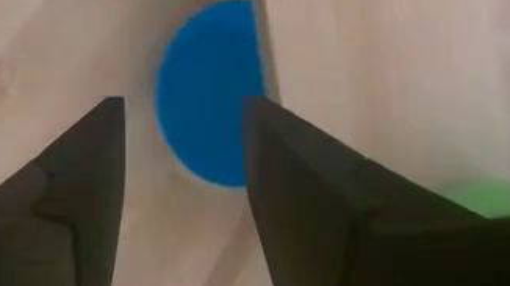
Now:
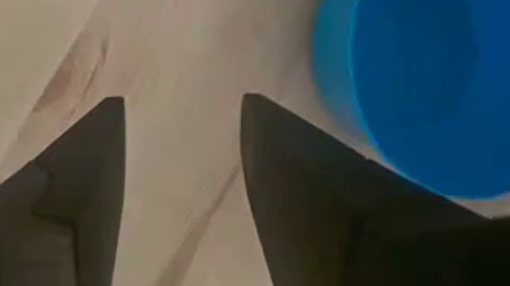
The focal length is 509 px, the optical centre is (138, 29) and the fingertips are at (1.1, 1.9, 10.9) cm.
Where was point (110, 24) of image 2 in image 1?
[16, 56]
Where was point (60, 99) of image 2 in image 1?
out of view
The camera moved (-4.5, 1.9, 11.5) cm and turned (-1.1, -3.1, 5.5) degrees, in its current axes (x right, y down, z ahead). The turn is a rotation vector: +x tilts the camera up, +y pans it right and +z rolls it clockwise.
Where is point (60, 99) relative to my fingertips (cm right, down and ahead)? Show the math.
In image 1: out of view, so can't triangulate
Depth ~ 20.6 cm
Right of the camera = (x - centre x) * depth / focal length = (60 - 138) * 20.6 / 509 = -3.2 cm
Down from the camera = (y - centre y) * depth / focal length = (99 - 29) * 20.6 / 509 = 2.8 cm
From the fingertips = (right, down, depth) - fingertips = (-3.2, 2.8, 20.6) - (1.1, 1.9, 10.9) = (-4.3, 0.9, 9.7) cm
Would closing now pinch that exact spot? no
